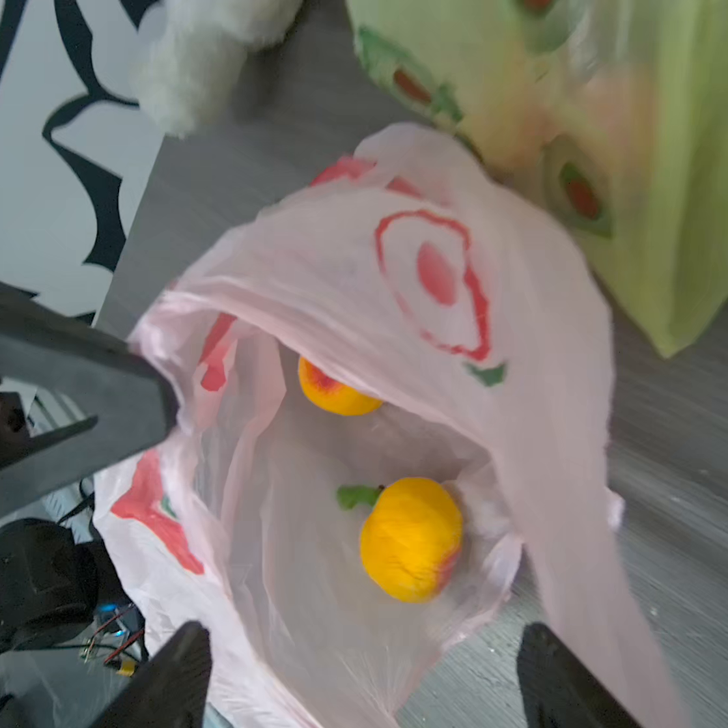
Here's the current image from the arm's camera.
The Euclidean distance from the gripper fingertips to the peach at (411, 537) is 10.6 cm.
